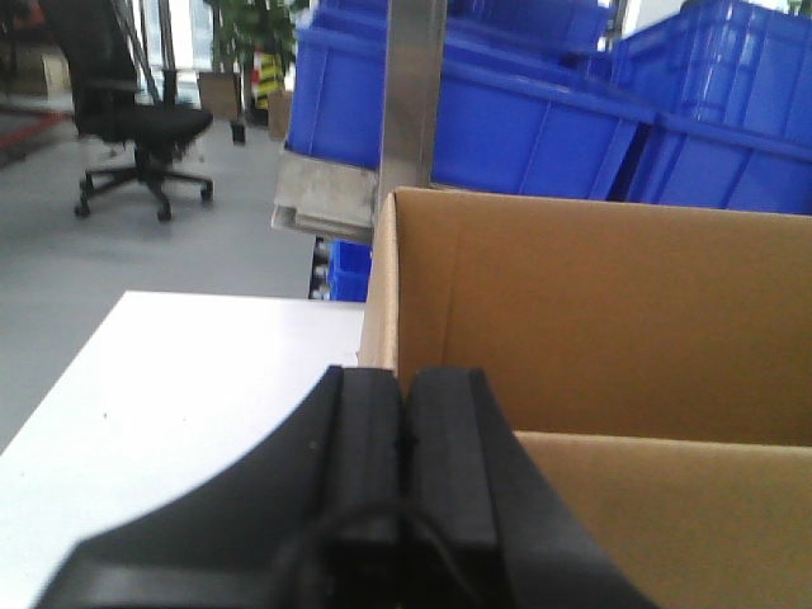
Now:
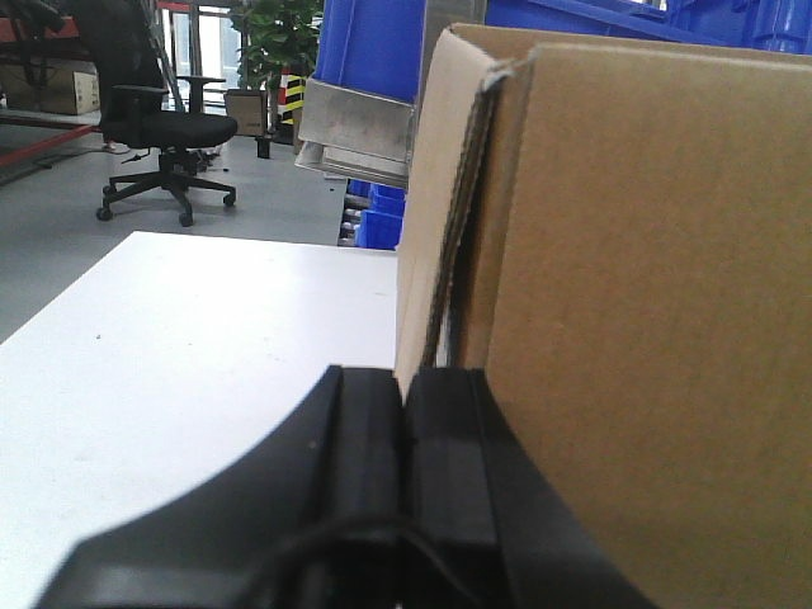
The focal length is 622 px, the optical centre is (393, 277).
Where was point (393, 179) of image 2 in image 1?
[359, 235]
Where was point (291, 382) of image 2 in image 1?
hidden
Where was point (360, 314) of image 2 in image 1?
hidden
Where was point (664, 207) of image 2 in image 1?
hidden
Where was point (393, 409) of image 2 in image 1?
on the gripper
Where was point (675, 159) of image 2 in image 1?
hidden
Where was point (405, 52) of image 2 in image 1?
[368, 125]
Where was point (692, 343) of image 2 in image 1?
out of view
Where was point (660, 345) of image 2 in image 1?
out of view
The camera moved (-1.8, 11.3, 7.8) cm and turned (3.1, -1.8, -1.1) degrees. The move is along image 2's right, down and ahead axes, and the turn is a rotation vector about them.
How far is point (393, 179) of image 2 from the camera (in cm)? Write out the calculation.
Same point in image 1: (359, 235)
Lens distortion: small
Corrected for the turn = (359, 235) rotated by (-3.1, 1.8, 1.1) degrees = (379, 268)
Parallax in y = 268 - 179 = 89 px
Pixels from centre = 268 - 277 = -9 px
Depth = (focal length * move down - pixels from centre * move ahead) / parallax = (622 * 11.3 - (-9) * 7.8) / 89 = (7028.6 - (-70.2)) / 89 = 7098.8 / 89 = 79.8 cm
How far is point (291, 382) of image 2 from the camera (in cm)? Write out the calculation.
Same point in image 1: hidden, so can't triangulate
Depth ≈ 50.1 cm
